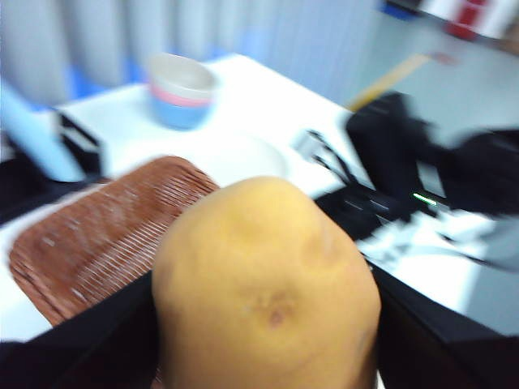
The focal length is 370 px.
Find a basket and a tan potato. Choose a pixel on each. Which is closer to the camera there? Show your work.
Basket: pixel (97, 235), depth ~ 45.9 cm
Tan potato: pixel (263, 288), depth ~ 7.9 cm
Depths: 7.9 < 45.9
Closer: tan potato
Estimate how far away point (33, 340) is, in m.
0.069
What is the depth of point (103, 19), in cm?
75.7
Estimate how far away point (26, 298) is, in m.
0.458
